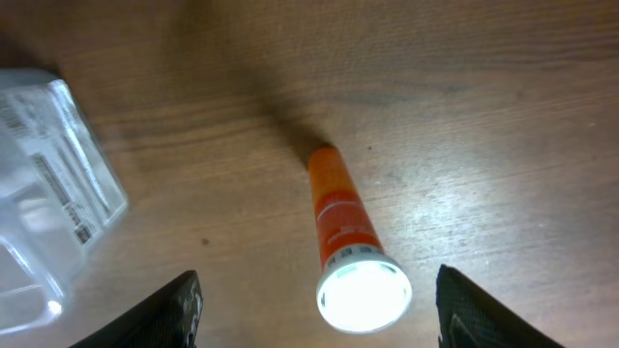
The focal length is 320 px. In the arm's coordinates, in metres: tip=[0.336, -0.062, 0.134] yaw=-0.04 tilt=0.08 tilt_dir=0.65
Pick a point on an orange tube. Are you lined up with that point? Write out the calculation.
Orange tube: pixel (338, 213)
Where the gripper would land: (295, 146)
Error right in the picture ≈ 0.017 m
Error up in the picture ≈ -0.003 m
Picture right, in the arm's axes = (cos(yaw), sin(yaw)) = (cos(-0.04), sin(-0.04)) = (0.999, -0.040)
Picture up, in the arm's axes = (-sin(yaw), cos(yaw)) = (0.040, 0.999)
Move = error right * picture right + error up * picture up = 0.017 * (0.999, -0.040) + (-0.003) * (0.040, 0.999) = (0.017, -0.004) m
Target = tip + move = (0.336, -0.062) + (0.017, -0.004) = (0.353, -0.066) m
Length of the move = sqrt(0.017^2 + (-0.004)^2) = 0.017 m
Lined up (within 0.02 m)? 0.017 < 0.02, so yes
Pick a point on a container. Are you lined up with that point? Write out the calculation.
Container: pixel (48, 193)
Where the gripper would land: (295, 146)
Error right in the picture ≈ -0.132 m
Error up in the picture ≈ -0.003 m
Picture right, in the arm's axes = (cos(yaw), sin(yaw)) = (cos(-0.04), sin(-0.04)) = (0.999, -0.040)
Picture up, in the arm's axes = (-sin(yaw), cos(yaw)) = (0.040, 0.999)
Move = error right * picture right + error up * picture up = -0.132 * (0.999, -0.040) + (-0.003) * (0.040, 0.999) = (-0.132, 0.002) m
Target = tip + move = (0.336, -0.062) + (-0.132, 0.002) = (0.204, -0.060) m
Length of the move = sqrt((-0.132)^2 + 0.002^2) = 0.132 m
Lined up (within 0.02 m)? 0.132 >= 0.02, so no
